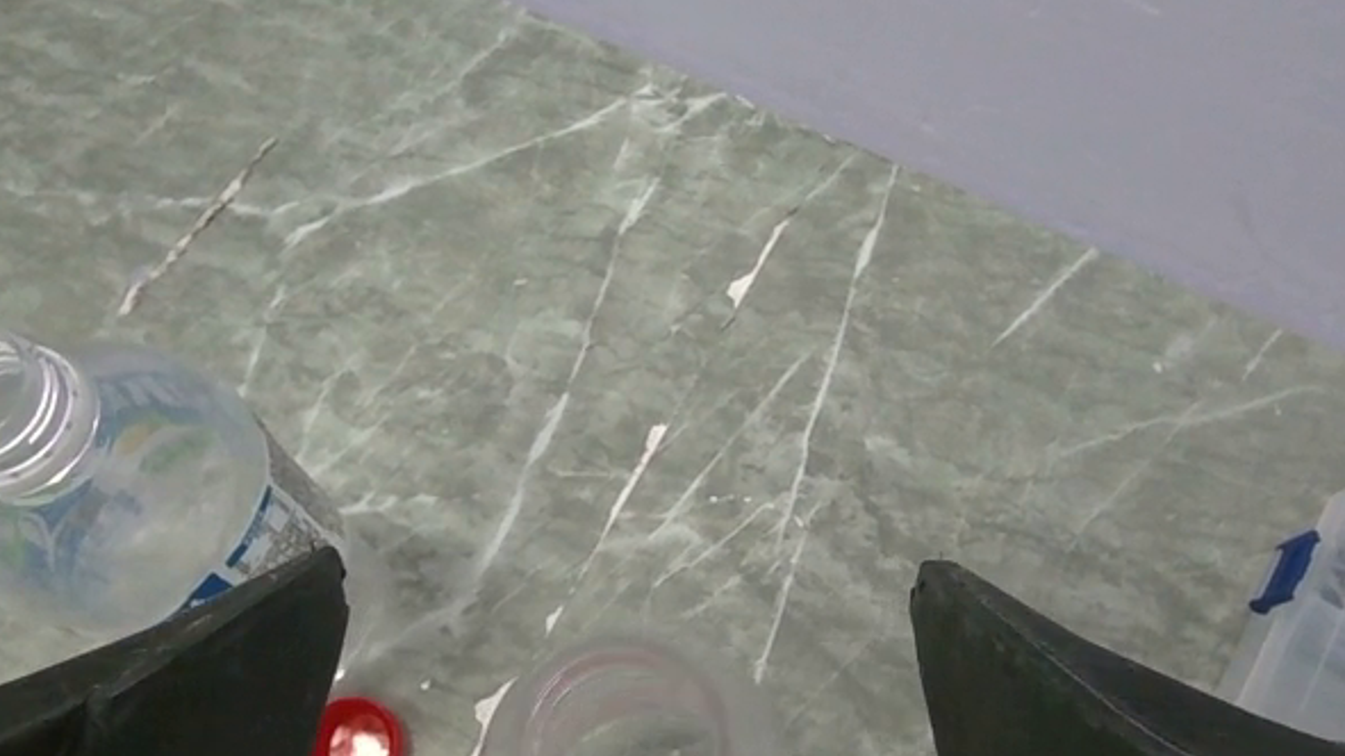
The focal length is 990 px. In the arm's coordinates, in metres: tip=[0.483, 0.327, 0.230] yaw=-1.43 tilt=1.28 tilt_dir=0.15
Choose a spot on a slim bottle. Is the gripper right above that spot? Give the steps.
Slim bottle: pixel (137, 499)
Spot straight below the gripper: (667, 753)
Error right in the picture ≈ -0.109 m
Error up in the picture ≈ 0.033 m
Picture right, in the arm's axes = (cos(yaw), sin(yaw)) = (cos(-1.43), sin(-1.43)) = (0.140, -0.990)
Picture up, in the arm's axes = (-sin(yaw), cos(yaw)) = (0.990, 0.140)
Move = error right × picture right + error up × picture up = -0.109 × (0.140, -0.990) + 0.033 × (0.990, 0.140) = (0.017, 0.113) m
Goal = tip + move = (0.483, 0.327) + (0.017, 0.113) = (0.500, 0.440) m
Distance to move = √(0.017² + 0.113²) = 0.114 m
Lined up (within 0.02 m)? 0.114 ≥ 0.02, so no
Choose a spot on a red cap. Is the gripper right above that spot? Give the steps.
Red cap: pixel (358, 754)
Spot straight below the gripper: (667, 753)
Error right in the picture ≈ -0.106 m
Error up in the picture ≈ -0.001 m
Picture right, in the arm's axes = (cos(yaw), sin(yaw)) = (cos(-1.43), sin(-1.43)) = (0.140, -0.990)
Picture up, in the arm's axes = (-sin(yaw), cos(yaw)) = (0.990, 0.140)
Move = error right × picture right + error up × picture up = -0.106 × (0.140, -0.990) + (-0.001) × (0.990, 0.140) = (-0.016, 0.105) m
Goal = tip + move = (0.483, 0.327) + (-0.016, 0.105) = (0.467, 0.432) m
Distance to move = √((-0.016)² + 0.105²) = 0.106 m
Lined up (within 0.02 m)? 0.106 ≥ 0.02, so no
